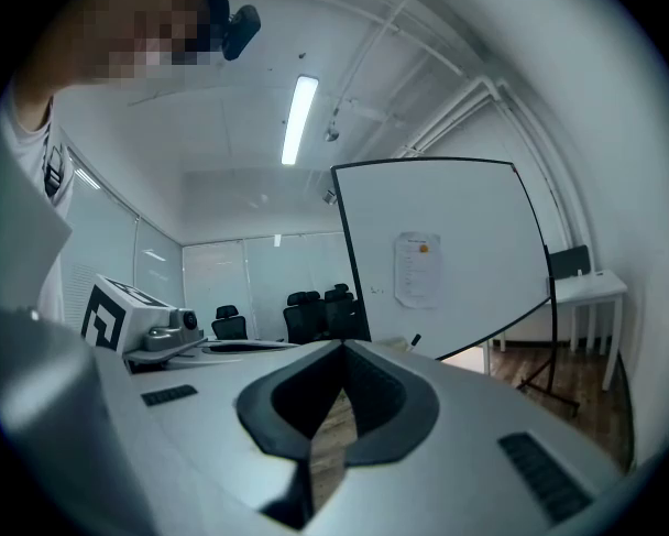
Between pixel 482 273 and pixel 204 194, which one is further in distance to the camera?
pixel 204 194

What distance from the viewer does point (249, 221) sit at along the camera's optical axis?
9.716 feet

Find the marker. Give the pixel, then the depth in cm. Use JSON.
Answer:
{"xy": [416, 341], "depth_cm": 45.7}

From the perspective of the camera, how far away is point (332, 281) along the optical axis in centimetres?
334.4

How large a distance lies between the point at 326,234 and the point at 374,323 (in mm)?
3055

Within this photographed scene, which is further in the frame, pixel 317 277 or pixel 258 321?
pixel 317 277

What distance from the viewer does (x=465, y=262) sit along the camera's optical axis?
1.920 ft

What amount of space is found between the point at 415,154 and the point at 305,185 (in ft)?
7.843

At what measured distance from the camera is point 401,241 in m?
0.604

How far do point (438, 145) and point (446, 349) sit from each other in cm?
259.2

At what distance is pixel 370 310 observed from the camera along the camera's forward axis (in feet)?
1.933

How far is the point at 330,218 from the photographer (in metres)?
3.597

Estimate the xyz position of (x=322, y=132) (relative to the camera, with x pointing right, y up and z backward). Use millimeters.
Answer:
(-209, 2245, -2290)

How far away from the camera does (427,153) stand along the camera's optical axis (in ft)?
6.483

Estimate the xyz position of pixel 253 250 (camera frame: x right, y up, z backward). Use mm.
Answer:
(-1517, 322, -2945)

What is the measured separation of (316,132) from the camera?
226.7cm

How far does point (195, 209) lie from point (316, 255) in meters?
2.580

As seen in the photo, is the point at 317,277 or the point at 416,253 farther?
the point at 317,277
